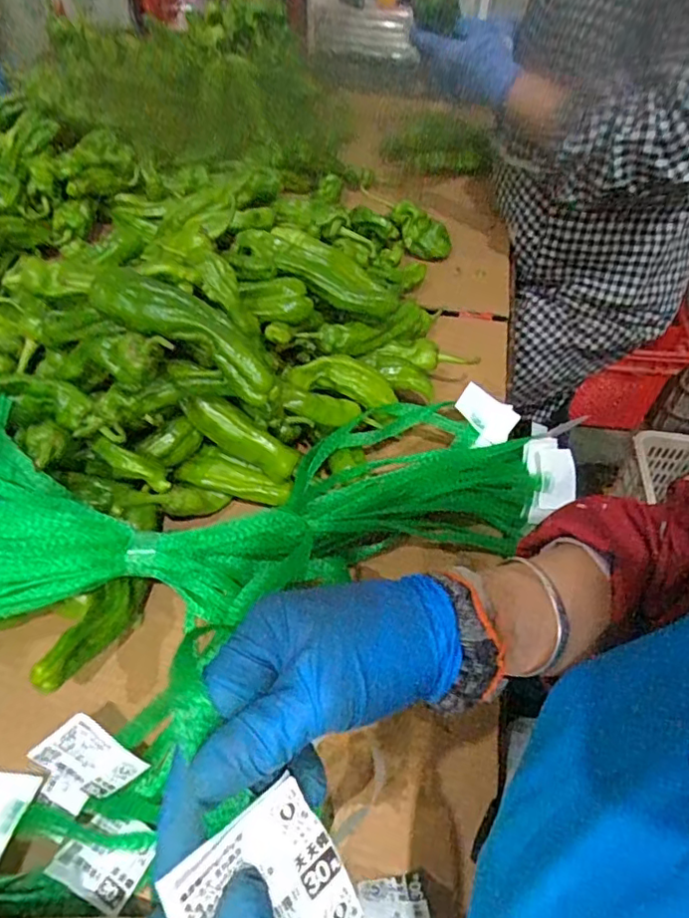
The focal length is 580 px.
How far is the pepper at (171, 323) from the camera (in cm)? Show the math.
Endpoints: (95, 277), (274, 386)
Actual span ~ 16.0 cm
Span in pixels = sqrt((274 - 95)**2 + (386 - 277)**2) = 210 px
Depth = focal length * actual span / span in pixels = 580 * 16.0 / 210 = 44.2 cm
